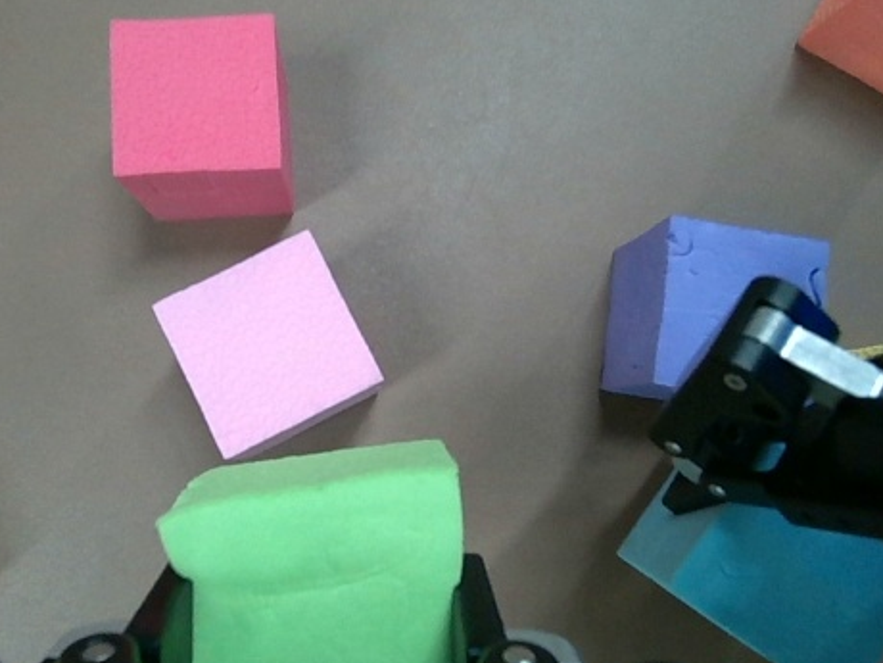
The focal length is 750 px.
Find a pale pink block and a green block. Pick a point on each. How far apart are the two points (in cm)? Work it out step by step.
Pale pink block: at (273, 352), depth ≈ 25.4 cm
Green block: at (319, 558), depth ≈ 13.7 cm
Offset across the image ≈ 4.2 cm
Depth offset = 25.4 − 13.7 = 11.7 cm
Total distance = √(offset across the image² + depth offset²) = √(4.2² + 11.7²) = 12.4 cm
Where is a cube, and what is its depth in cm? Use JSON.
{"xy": [682, 275], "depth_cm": 26.4}
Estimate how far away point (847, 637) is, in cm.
23.9
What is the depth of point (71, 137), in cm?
32.6
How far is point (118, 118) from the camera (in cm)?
26.7
